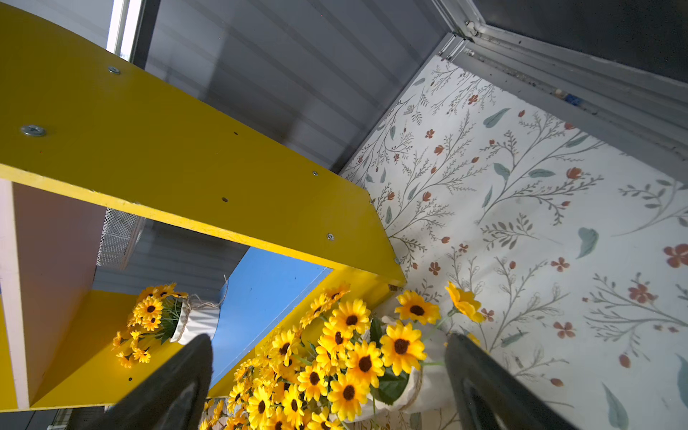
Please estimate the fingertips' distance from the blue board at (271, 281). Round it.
about 33 cm
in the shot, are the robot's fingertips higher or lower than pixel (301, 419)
higher
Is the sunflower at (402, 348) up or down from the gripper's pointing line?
down
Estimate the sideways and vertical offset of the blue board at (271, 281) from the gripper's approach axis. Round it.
left by 11 cm; down by 19 cm
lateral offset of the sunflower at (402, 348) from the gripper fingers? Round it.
right by 6 cm
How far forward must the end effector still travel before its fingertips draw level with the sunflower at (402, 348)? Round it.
about 7 cm
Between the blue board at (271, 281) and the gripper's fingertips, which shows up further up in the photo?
the blue board at (271, 281)
